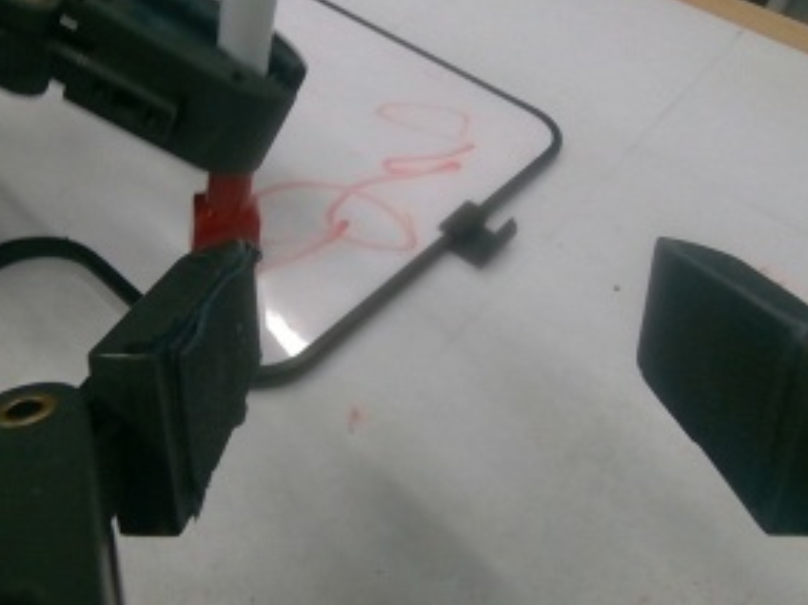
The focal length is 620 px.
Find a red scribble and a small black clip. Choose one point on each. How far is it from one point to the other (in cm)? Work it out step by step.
Red scribble: at (438, 124), depth: about 23.0 cm
Small black clip: at (475, 241), depth: about 19.1 cm
Offset across the image: about 4.6 cm
Depth offset = 23.0 - 19.1 = 3.9 cm
Total distance = sqrt(offset across the image^2 + depth offset^2) = sqrt(4.6^2 + 3.9^2) = 6.0 cm
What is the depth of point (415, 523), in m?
0.14
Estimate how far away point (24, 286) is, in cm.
16.2
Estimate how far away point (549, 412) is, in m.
0.16
